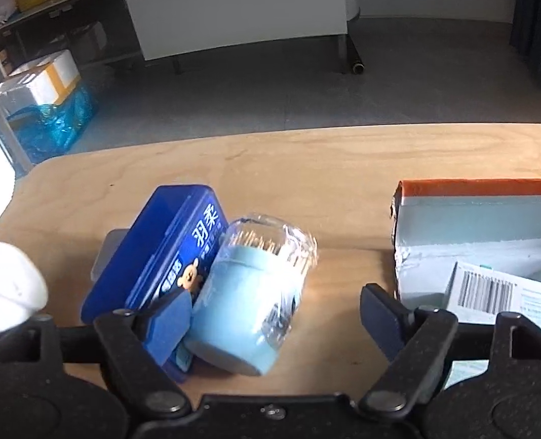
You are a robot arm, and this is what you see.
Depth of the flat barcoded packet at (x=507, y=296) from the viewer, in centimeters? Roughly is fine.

I'd estimate 14 centimeters.

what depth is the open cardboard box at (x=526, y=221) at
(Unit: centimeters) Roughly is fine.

It's 18 centimeters away.

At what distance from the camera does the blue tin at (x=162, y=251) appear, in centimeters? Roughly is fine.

I'd estimate 16 centimeters.

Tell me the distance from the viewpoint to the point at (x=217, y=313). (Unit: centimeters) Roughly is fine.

Somewhere near 15 centimeters.

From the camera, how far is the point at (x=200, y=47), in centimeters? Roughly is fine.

Approximately 98 centimeters.

